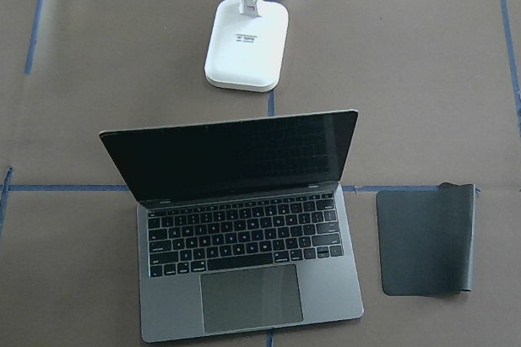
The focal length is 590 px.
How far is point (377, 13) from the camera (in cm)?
102.3
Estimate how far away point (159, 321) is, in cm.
81.8
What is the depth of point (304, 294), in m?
0.83
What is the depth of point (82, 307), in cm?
82.8
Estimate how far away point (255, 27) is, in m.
0.98
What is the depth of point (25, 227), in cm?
86.8
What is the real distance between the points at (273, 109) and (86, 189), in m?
0.32
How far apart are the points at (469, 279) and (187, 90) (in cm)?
53.4
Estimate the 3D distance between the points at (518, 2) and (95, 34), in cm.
73.0
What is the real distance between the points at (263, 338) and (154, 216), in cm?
24.1
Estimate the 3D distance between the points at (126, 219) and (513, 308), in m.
0.58
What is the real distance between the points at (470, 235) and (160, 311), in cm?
45.7
